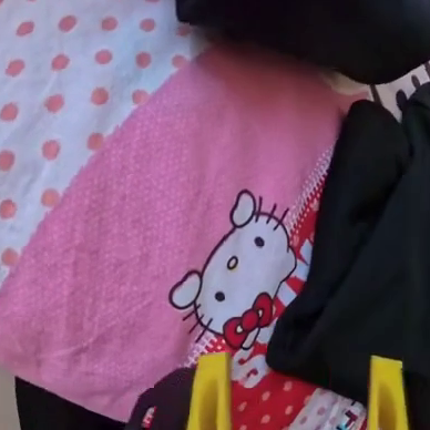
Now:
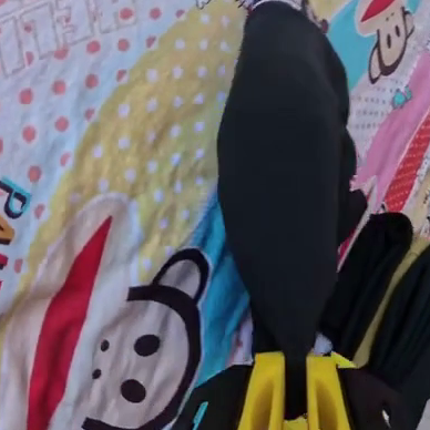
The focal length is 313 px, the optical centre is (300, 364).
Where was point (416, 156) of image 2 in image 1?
out of view
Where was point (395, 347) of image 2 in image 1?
out of view
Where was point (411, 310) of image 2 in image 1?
out of view
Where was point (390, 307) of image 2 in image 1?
out of view
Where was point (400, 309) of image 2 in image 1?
out of view
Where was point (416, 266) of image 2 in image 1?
out of view
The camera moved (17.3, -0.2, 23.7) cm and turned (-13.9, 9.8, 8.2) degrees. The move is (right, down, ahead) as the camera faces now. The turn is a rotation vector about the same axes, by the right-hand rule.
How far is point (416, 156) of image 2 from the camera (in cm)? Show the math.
In image 1: out of view, so can't triangulate
Estimated depth ~ 61.2 cm
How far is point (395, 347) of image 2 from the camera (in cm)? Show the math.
In image 1: out of view, so can't triangulate
Estimated depth ~ 50.5 cm
